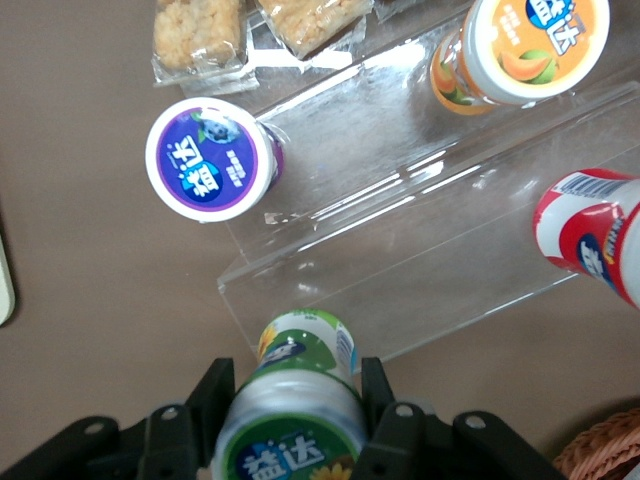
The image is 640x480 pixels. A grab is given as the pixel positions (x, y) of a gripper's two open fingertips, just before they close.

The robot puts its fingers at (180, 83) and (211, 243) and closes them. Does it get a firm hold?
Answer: Yes

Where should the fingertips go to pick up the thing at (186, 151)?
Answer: [[225, 234], [226, 86]]

